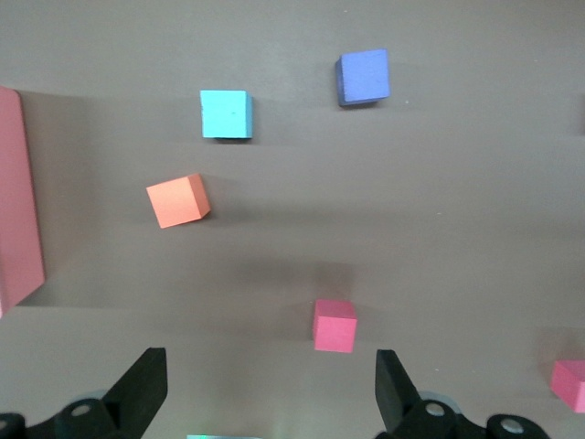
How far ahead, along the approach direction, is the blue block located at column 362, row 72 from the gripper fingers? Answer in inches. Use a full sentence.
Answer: Only counting the approach direction, the blue block located at column 362, row 72 is forward of the fingertip plane by 12.0 in.
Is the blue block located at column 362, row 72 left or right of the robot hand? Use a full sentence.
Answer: Compared with the jaws, the blue block located at column 362, row 72 is off to the right.
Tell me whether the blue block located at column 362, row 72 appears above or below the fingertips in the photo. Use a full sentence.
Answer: In the photo, the blue block located at column 362, row 72 is above the fingertips.
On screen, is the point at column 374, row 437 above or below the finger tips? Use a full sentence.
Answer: The point at column 374, row 437 appears below the finger tips in the picture.
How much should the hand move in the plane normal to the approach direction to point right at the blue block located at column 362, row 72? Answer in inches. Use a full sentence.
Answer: The alignment correction needed for the blue block located at column 362, row 72 in the tool frame is 3.7 in right and 9.0 in up.
